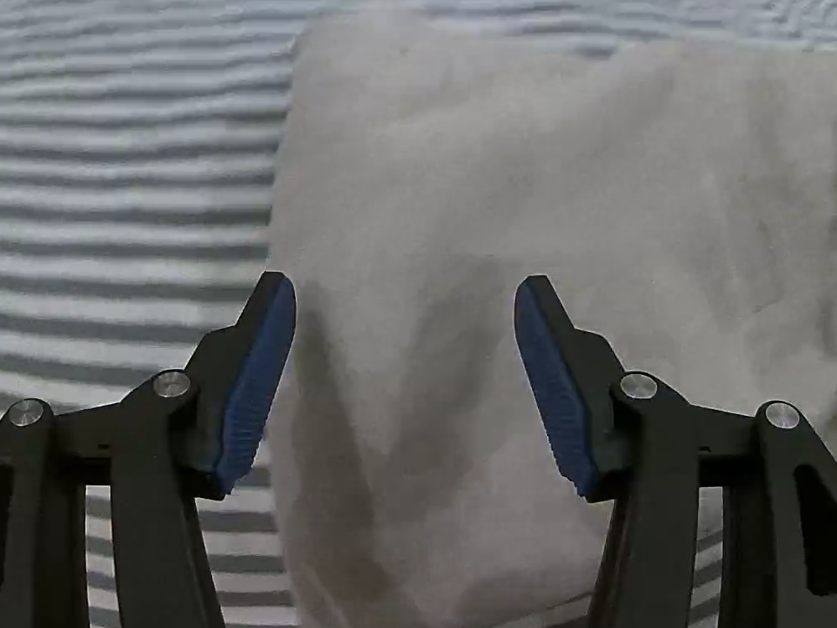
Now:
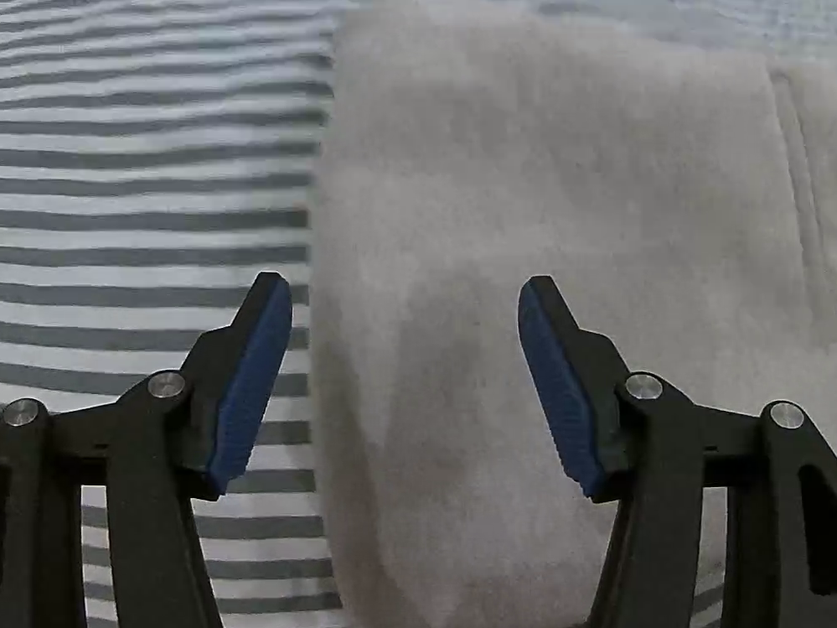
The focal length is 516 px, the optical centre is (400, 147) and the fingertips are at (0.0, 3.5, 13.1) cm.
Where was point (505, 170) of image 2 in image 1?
[485, 171]
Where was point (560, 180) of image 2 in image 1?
[543, 180]
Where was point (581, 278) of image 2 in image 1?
[569, 277]
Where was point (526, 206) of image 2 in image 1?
[508, 206]
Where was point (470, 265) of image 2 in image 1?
[451, 264]
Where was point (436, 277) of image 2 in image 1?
[416, 275]
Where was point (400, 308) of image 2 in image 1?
[380, 306]
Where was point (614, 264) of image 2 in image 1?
[600, 264]
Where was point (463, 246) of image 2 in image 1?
[444, 245]
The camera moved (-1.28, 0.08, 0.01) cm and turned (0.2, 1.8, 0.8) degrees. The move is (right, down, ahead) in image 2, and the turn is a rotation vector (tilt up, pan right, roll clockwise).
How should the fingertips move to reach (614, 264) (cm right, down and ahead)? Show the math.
Same point in image 1: (600, 264)
Lens distortion: too large to triangulate
Estimated depth ~ 15.9 cm
Right of the camera ~ 7.2 cm
Down from the camera ~ 3.9 cm
Offset = (right, down, depth) - fingertips = (7.2, 3.9, 15.9) - (0.0, 3.5, 13.1) = (7.2, 0.4, 2.8) cm
Between the fingers? no
